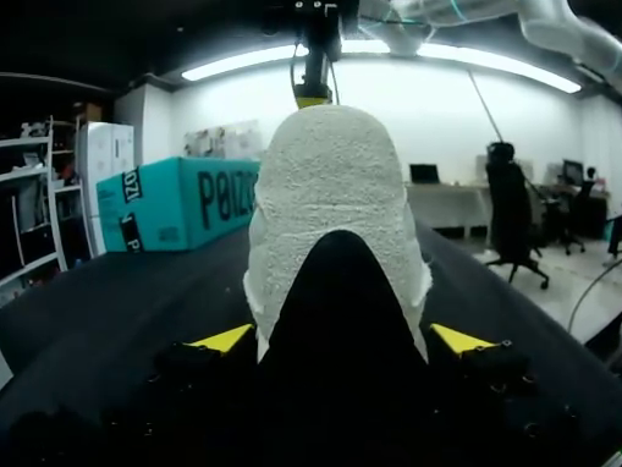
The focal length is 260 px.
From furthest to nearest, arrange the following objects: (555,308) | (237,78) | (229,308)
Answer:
1. (237,78)
2. (555,308)
3. (229,308)

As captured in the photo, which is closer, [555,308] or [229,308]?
[229,308]

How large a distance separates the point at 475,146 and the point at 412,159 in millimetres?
931

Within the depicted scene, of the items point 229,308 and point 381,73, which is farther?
point 381,73

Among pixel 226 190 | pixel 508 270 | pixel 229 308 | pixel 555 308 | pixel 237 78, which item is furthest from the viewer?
pixel 237 78

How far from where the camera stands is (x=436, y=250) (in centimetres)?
30.4

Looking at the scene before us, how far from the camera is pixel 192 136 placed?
3329 mm

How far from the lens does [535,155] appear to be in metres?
2.565

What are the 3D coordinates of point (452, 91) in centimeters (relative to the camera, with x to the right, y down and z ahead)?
(179.0, -190.3, 263.7)

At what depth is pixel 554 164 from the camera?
2.515 metres

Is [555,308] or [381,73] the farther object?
[381,73]

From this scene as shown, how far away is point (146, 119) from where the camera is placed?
9.338ft

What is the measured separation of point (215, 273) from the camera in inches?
11.40

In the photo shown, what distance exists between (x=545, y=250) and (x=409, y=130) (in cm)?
221.6

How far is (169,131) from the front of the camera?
3.358 metres

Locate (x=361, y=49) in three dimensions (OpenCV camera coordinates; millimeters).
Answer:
(522, -2210, 2480)

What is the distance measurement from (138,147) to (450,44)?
414.9cm

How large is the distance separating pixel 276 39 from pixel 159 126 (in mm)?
2077

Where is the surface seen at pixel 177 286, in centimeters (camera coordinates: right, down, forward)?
(-14.9, 5.7, 25.5)

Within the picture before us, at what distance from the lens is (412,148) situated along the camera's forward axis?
9.414 ft

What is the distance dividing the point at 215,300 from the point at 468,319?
207 millimetres

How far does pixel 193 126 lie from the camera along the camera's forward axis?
10.832 feet

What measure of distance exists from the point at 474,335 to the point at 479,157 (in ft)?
11.463
